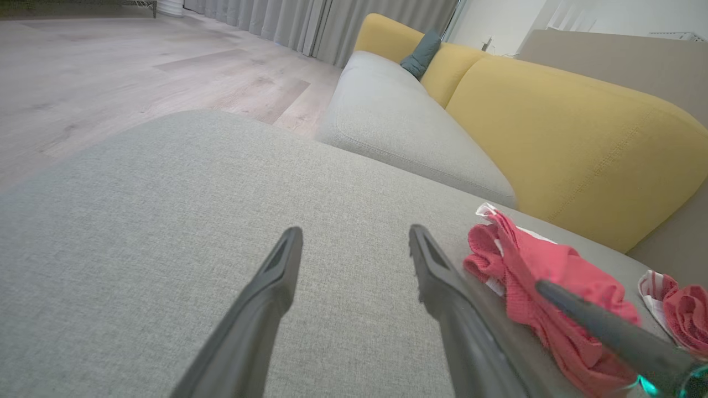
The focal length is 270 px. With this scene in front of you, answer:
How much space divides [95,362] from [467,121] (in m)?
1.40

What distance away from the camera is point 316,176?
344 mm

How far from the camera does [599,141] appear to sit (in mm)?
605

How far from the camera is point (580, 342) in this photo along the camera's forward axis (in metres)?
0.20

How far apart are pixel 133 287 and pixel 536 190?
2.826ft

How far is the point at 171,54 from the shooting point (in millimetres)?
1663

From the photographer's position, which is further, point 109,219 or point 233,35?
point 233,35

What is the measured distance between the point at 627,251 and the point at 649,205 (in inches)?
6.30

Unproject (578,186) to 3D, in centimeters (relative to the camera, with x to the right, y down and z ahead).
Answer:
(54.4, -6.1, 63.7)

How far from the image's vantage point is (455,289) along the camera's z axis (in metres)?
0.07

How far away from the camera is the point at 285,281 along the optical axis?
80 mm

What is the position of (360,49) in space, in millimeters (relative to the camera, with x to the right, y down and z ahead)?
(65, -1579, 2614)

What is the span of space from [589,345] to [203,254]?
29.7 cm

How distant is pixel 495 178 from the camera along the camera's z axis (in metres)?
0.74

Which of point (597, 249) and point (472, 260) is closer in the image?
point (472, 260)

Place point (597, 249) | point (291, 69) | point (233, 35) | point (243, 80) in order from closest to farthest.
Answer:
point (597, 249), point (243, 80), point (291, 69), point (233, 35)

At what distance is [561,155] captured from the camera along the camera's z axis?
68.9 cm

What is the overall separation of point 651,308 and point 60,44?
7.541 feet

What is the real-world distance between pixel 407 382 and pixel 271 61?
9.188 feet

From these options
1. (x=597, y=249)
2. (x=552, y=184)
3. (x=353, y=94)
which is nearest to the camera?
(x=597, y=249)

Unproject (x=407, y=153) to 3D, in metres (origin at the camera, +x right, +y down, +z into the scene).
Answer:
(0.131, -0.139, 0.657)

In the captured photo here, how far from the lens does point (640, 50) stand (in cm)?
87.2

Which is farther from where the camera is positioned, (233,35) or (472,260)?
(233,35)
